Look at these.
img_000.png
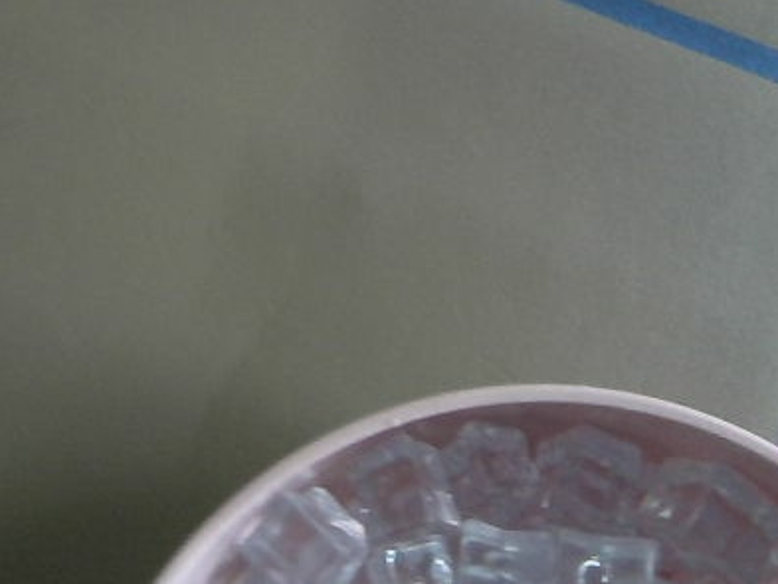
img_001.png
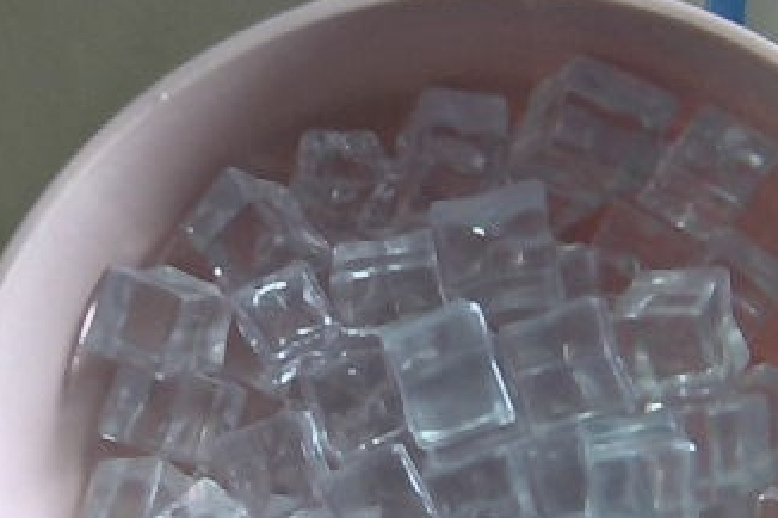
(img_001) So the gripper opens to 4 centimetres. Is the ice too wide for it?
nope
